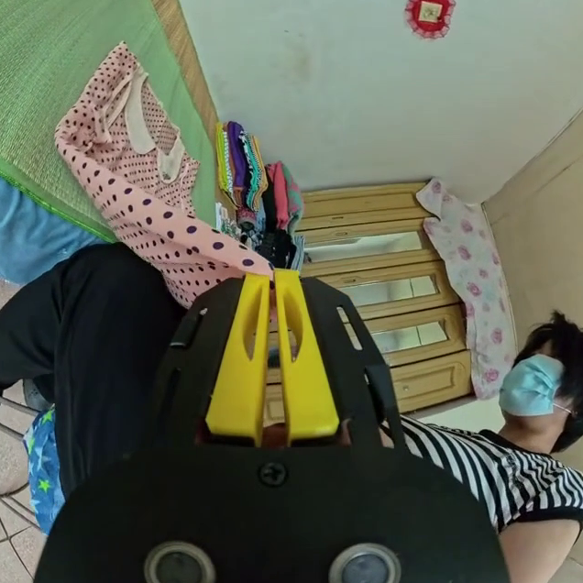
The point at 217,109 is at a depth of 4.1 ft.
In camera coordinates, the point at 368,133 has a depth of 5.2 ft.
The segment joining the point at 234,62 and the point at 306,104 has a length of 1.7 ft.
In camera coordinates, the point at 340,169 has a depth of 6.6 ft.
